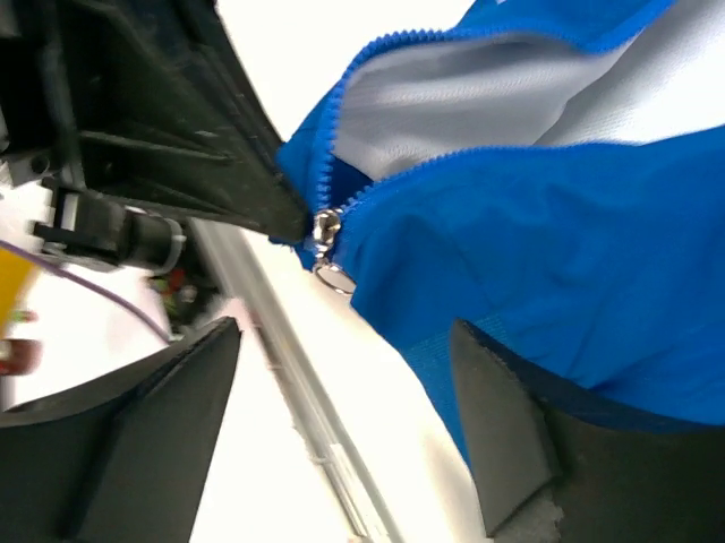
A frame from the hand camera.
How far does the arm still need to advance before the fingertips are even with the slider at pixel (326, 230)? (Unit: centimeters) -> Roughly 3.2 cm.
